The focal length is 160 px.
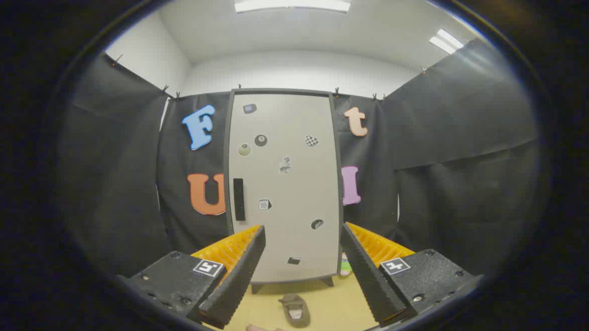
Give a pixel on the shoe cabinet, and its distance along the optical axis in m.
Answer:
[282,181], 0.524 m

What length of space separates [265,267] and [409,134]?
1.14 metres

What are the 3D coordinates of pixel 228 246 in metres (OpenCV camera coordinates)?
(-0.050, 0.071, 0.100)

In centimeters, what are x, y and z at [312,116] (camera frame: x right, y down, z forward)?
(6.6, -21.0, 57.5)

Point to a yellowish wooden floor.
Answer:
[333, 306]

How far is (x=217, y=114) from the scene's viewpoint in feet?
3.62

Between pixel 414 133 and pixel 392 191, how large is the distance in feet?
1.66

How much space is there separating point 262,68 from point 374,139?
1.47 m

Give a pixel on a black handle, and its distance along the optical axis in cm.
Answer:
(239, 199), 47.5 cm

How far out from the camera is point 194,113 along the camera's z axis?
1.08m

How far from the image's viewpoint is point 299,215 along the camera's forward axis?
1.689ft

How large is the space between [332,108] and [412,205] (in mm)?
878

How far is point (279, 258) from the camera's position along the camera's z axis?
0.48 metres

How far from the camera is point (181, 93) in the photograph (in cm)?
137.0

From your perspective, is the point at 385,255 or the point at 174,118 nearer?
the point at 385,255

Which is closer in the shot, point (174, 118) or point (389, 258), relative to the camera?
point (389, 258)

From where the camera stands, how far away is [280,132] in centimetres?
54.8

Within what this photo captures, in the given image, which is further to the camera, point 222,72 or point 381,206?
point 222,72

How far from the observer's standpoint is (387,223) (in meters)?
1.03

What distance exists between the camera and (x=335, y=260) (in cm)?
51.1
